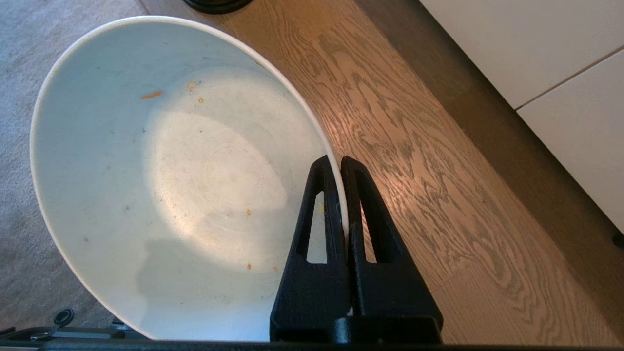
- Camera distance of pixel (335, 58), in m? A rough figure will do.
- Around 0.73 metres.
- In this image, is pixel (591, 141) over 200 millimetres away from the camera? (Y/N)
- Y
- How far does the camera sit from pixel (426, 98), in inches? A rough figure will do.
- About 28 inches.
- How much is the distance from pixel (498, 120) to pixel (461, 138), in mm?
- Roughly 97 millimetres.
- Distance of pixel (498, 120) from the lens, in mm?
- Roughly 700 millimetres.
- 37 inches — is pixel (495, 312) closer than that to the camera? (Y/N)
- Y
